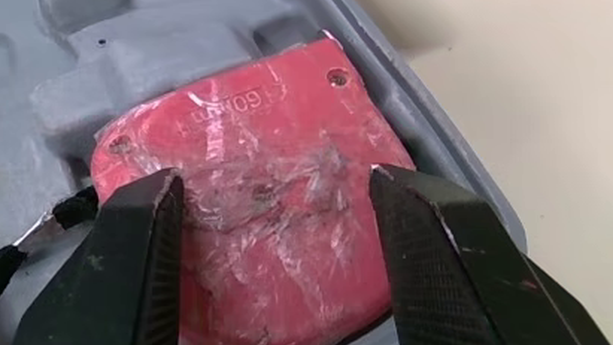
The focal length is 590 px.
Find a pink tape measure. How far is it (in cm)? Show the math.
Location: (252, 212)
Endpoints: (198, 80), (346, 336)
Apparent span = sqrt((346 - 198)^2 + (336 - 80)^2) = 296 px
Actual span: about 5.4 cm
Distance = focal length * actual span / apparent span = 590 * 5.4 / 296 = 10.8 cm
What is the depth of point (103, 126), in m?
0.12
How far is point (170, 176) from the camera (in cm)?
9.5
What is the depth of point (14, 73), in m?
0.13
